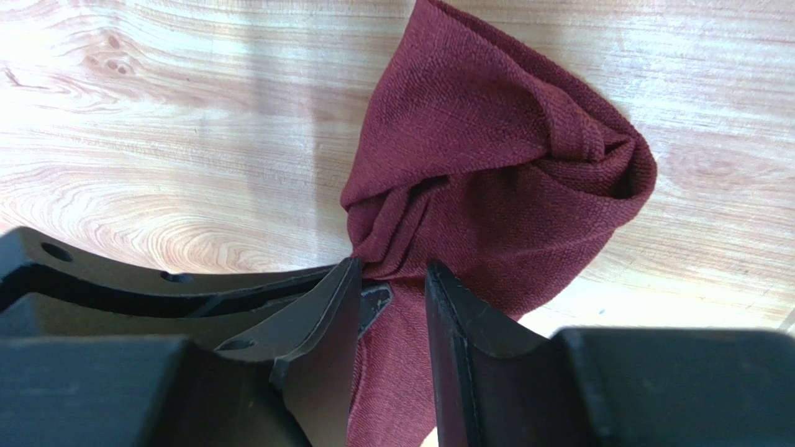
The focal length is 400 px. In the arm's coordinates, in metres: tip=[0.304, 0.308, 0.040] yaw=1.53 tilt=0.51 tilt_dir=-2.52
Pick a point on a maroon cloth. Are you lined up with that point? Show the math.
Maroon cloth: at (504, 174)
Going straight down, the gripper lands at: (396, 258)
Gap right in the image ≈ 0.037 m
Gap up in the image ≈ 0.036 m
Image right, in the arm's axes = (cos(yaw), sin(yaw)) = (cos(1.53), sin(1.53)) = (0.041, 0.999)
Image up, in the arm's axes = (-sin(yaw), cos(yaw)) = (-0.999, 0.041)
Move = gap right × image right + gap up × image up = 0.037 × (0.041, 0.999) + 0.036 × (-0.999, 0.041) = (-0.034, 0.038) m
New position = tip + move = (0.304, 0.308) + (-0.034, 0.038) = (0.270, 0.346) m
Distance to move = √((-0.034)² + 0.038²) = 0.051 m
Lined up (within 0.02 m)? 0.051 ≥ 0.02, so no
